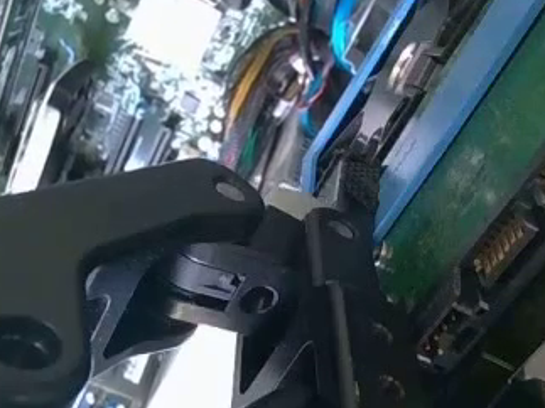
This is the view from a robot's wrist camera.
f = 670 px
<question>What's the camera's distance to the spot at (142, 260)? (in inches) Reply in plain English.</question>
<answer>The camera depth at the spot at (142, 260) is 3.8 in.</answer>
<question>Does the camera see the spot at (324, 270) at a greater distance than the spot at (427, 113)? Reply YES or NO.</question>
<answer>NO</answer>
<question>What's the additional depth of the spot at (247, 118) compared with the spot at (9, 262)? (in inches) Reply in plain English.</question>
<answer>The depth gap between the spot at (9, 262) and the farther spot at (247, 118) is 11.4 in.</answer>
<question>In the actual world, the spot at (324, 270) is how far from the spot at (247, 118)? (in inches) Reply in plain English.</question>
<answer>Going straight from the spot at (324, 270) to the spot at (247, 118) covers 10.8 in.</answer>
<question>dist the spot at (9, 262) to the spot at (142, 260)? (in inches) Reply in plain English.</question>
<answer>The spot at (9, 262) and the spot at (142, 260) are 0.9 in apart.</answer>
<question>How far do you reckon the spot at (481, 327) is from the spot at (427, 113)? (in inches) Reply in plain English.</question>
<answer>Taking depth into account, the spot at (481, 327) and the spot at (427, 113) are 2.1 in apart.</answer>
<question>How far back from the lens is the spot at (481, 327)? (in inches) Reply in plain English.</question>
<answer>The image puts the spot at (481, 327) at a depth of 4.0 in.</answer>
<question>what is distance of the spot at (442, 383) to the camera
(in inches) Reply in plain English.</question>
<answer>The z-distance from the camera to the spot at (442, 383) is 4.2 in.</answer>
